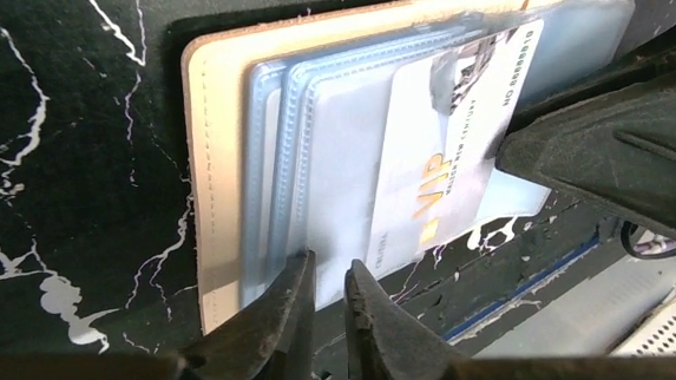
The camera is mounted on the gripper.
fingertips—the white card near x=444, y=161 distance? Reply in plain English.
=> The white card near x=444, y=161 is located 50 millimeters from the end effector's fingertips.
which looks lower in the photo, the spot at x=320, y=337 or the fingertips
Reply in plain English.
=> In the photo, the spot at x=320, y=337 appears lower than the fingertips.
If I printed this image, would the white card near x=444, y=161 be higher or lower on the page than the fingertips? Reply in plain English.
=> The white card near x=444, y=161 is higher in the image.
